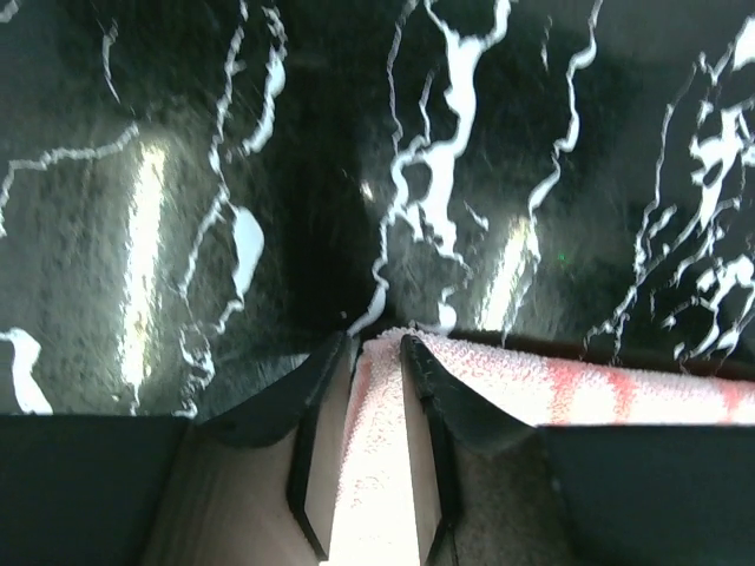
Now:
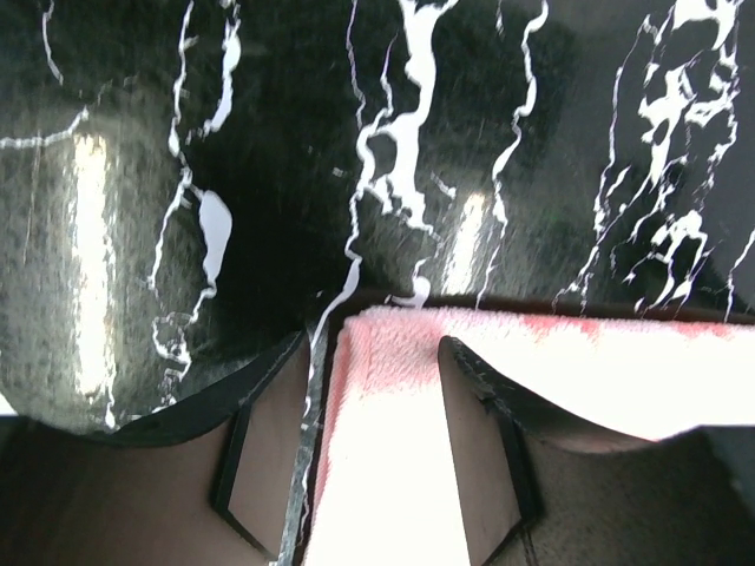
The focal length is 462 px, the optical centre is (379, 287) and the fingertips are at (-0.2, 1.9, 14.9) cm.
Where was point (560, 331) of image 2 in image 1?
[585, 379]
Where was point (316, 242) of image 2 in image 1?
[344, 264]
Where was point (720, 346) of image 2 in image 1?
out of view
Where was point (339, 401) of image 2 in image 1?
[355, 422]
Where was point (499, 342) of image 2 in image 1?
[517, 383]
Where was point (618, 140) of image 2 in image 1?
[665, 180]
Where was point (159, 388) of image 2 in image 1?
[183, 393]
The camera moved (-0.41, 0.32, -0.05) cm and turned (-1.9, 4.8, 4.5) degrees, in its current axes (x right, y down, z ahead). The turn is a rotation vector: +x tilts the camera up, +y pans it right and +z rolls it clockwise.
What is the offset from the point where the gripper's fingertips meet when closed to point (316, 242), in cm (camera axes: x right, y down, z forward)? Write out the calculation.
Same point in image 1: (344, 264)
Lens distortion: small
Corrected for the turn = (344, 264) rotated by (1.9, -4.8, -4.5) degrees = (302, 253)
Disparity in x = 302 - 316 = -14 px
Pixels from centre = 302 - 379 = -77 px
Depth = (focal length * move right - pixels from centre * move ahead) / disparity = (462 * (-0.41) - (-77) * (-0.05)) / (-14) = (-189.42 - 3.85) / (-14) = -193.27 / (-14) = 13.8 cm
Right of the camera = (x - centre x) * depth / focal length = (316 - 379) * 13.8 / 462 = -1.9 cm
Down from the camera = (y - centre y) * depth / focal length = (242 - 287) * 13.8 / 462 = -1.3 cm
Offset = (right, down, depth) - fingertips = (-1.9, -1.3, 13.8) - (-0.2, 1.9, 14.9) = (-1.7, -3.2, -1.1) cm
Between the fingers? no
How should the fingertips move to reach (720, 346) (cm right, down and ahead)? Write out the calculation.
Same point in image 1: out of view, so can't triangulate
Depth ≈ 20.5 cm
Right of the camera ≈ 15.4 cm
Down from the camera ≈ 2.6 cm
Offset = (right, down, depth) - fingertips = (15.4, 2.6, 20.5) - (-0.2, 1.9, 14.9) = (15.6, 0.7, 5.6) cm
Between the fingers? no
